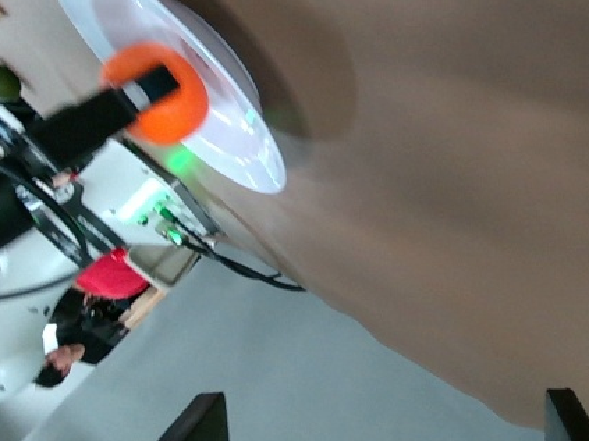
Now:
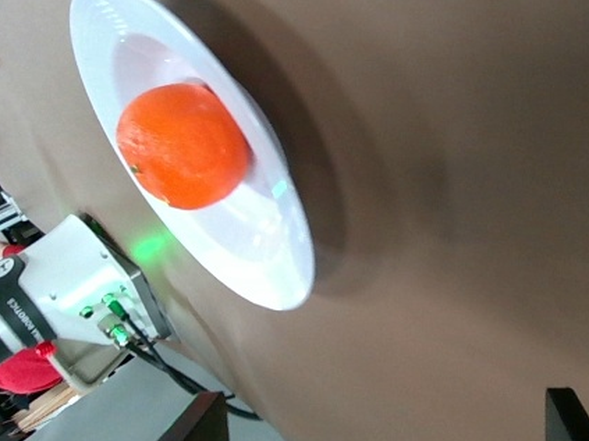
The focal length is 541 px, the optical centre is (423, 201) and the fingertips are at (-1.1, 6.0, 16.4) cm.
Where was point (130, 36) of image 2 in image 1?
out of view
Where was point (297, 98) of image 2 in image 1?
[238, 19]
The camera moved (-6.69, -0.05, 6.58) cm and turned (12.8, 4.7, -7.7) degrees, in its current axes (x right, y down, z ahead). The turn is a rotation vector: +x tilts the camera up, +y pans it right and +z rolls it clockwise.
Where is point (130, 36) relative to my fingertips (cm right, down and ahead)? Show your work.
In image 1: out of view, so can't triangulate
Depth by eye: about 28.9 cm
Right of the camera: about -15.9 cm
Down from the camera: about -8.9 cm
From the fingertips = (right, down, depth) - fingertips = (-15.9, -8.9, 28.9) - (-1.1, 6.0, 16.4) = (-14.8, -14.9, 12.5) cm
Is that point where the fingertips would close? no
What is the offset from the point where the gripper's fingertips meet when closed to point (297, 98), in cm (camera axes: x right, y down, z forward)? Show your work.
In image 1: (238, 19)
Lens distortion: small
Corrected for the turn = (238, 19) rotated by (-12.8, -4.7, 7.7) degrees = (216, 117)
Shift in x = 216 - 297 = -81 px
Pixels from centre = 216 - 423 = -207 px
Depth = (focal length * move right - pixels from centre * move ahead) / shift = (541 * (-6.69) - (-207) * 6.58) / (-81) = (-3619.29 - (-1362.06)) / (-81) = -2257.23 / (-81) = 27.9 cm
Right of the camera = (x - centre x) * depth / focal length = (297 - 423) * 27.9 / 541 = -6.5 cm
Down from the camera = (y - centre y) * depth / focal length = (98 - 201) * 27.9 / 541 = -5.3 cm
From the fingertips = (right, down, depth) - fingertips = (-6.5, -5.3, 27.9) - (-1.1, 6.0, 16.4) = (-5.4, -11.3, 11.5) cm
Is that point where the fingertips would close? no
